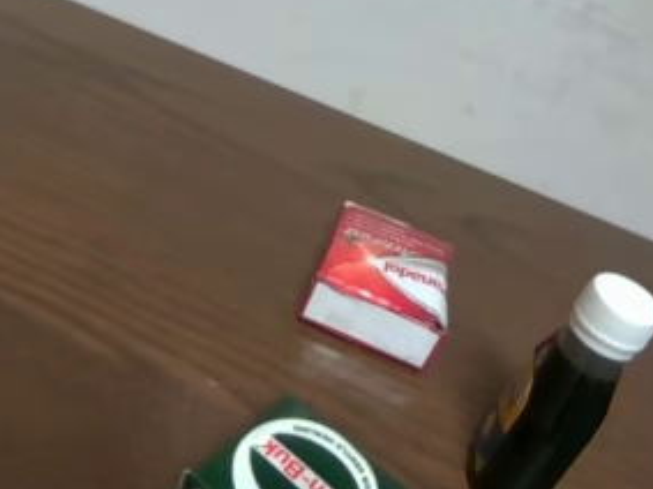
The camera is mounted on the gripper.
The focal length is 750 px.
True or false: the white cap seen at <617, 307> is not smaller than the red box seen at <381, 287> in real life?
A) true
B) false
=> B) false
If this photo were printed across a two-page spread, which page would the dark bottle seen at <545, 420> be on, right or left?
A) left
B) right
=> B) right
